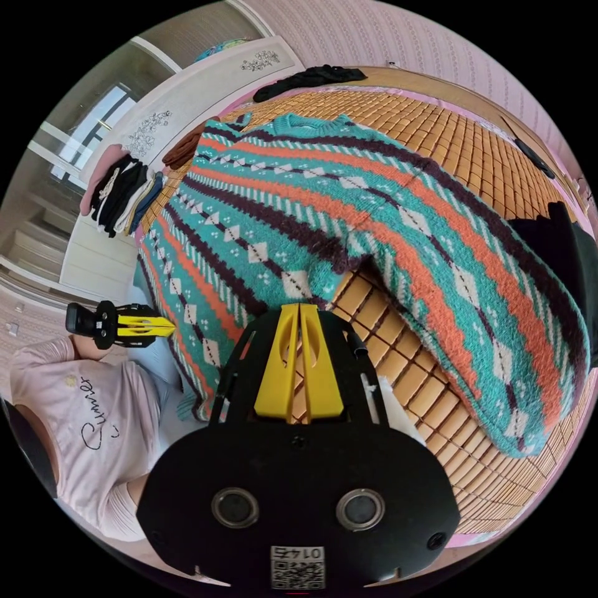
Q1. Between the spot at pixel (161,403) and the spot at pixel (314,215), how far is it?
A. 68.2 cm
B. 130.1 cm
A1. A.

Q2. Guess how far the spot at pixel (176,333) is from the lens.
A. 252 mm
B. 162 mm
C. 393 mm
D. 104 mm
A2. A.

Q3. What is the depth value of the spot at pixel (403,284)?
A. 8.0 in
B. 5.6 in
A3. B.

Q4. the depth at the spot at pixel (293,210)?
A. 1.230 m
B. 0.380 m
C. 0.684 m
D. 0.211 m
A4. D.

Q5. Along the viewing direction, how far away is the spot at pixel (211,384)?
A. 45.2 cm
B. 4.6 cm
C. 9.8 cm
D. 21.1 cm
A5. D.

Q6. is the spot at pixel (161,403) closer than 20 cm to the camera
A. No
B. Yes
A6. A.

